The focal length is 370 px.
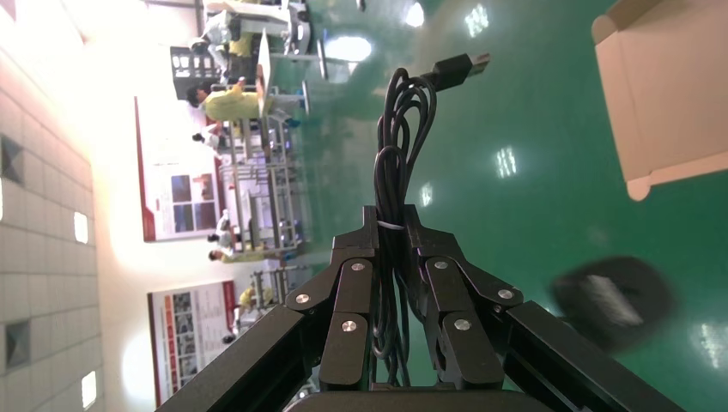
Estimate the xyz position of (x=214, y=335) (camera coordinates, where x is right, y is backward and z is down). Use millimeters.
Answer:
(-2155, -5311, 1781)

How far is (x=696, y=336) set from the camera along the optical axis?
53.7 centimetres

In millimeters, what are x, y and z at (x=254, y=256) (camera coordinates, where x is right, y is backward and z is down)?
(-1570, -5307, 649)

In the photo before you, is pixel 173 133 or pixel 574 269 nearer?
pixel 574 269

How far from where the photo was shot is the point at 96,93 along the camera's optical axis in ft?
17.563

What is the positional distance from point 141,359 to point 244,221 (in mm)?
2389

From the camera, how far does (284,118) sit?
5236 mm

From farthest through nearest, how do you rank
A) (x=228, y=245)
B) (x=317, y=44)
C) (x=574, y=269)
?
(x=228, y=245) > (x=317, y=44) > (x=574, y=269)

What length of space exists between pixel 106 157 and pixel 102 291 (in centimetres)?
190.1

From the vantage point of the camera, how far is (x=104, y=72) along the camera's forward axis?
5.385 meters

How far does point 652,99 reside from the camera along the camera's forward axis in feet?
1.728

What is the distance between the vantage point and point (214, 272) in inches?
216.43

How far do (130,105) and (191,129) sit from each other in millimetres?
915

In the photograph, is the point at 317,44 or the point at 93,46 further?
the point at 93,46

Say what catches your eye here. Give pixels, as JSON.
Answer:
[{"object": "green floor", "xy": [531, 154]}, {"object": "coiled mouse cord", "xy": [394, 111]}]

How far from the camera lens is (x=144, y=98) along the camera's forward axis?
5.457 meters

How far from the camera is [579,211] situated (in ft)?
2.370

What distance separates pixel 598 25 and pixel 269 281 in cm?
543.8
